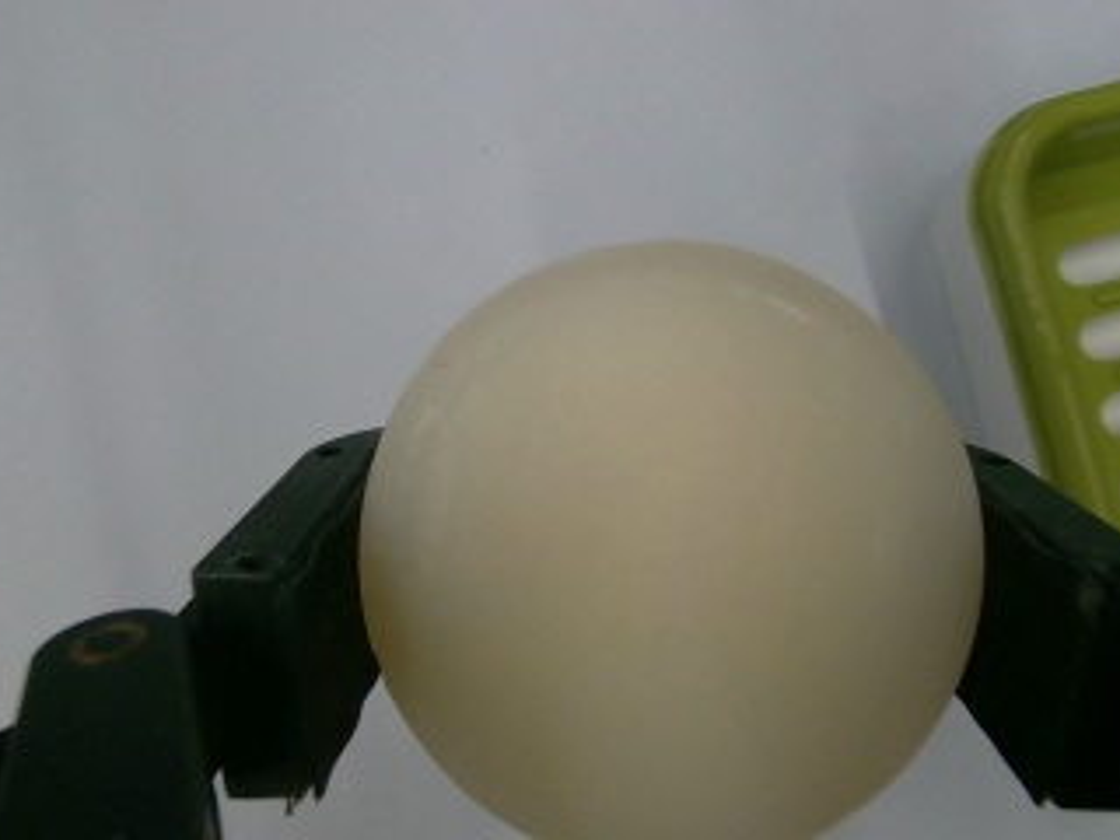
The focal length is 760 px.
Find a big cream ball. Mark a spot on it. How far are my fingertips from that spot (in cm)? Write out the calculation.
Where the fingertips would meet: pixel (633, 464), depth ≈ 11.2 cm
Big cream ball: pixel (670, 554), depth ≈ 6.8 cm
Ahead = object depth − fingertip depth = 6.8 − 11.2 = -4.4 cm
Right of the fingertips ≈ 0.0 cm
Down from the fingertips ≈ 0.6 cm
Total distance = √(ahead² + right² + down²) = √((-4.4)² + 0.0² + 0.6²) = 4.4 cm
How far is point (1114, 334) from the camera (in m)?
0.17
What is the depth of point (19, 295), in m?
0.19
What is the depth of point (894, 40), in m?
0.18
